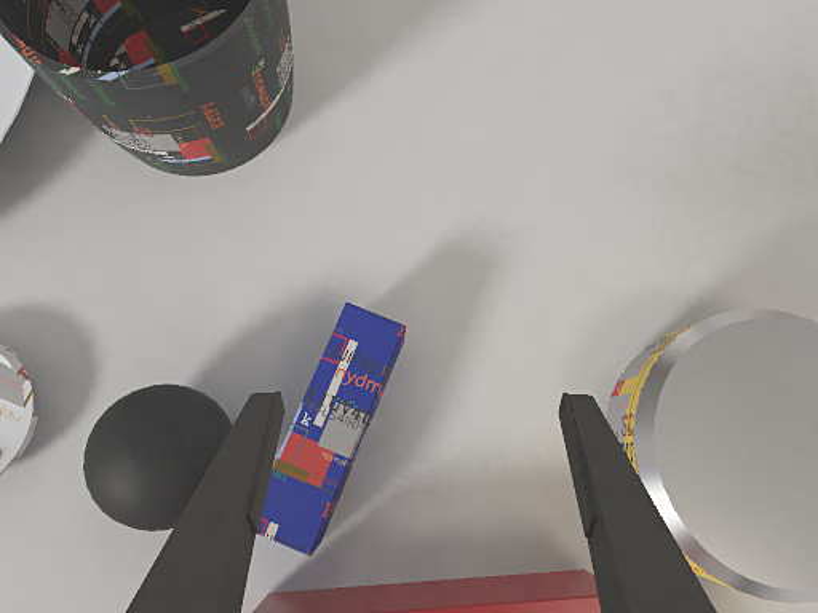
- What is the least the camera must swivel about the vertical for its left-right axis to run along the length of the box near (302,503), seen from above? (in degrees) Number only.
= 68
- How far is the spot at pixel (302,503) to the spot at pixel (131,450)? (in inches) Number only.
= 1.9
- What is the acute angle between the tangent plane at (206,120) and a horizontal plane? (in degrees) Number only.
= 87
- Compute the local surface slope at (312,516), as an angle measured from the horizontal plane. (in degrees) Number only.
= 0
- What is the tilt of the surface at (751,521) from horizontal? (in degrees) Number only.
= 0
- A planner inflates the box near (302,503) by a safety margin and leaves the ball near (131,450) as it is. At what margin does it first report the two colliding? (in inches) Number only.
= 0.5
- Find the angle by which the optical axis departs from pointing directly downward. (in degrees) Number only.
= 14
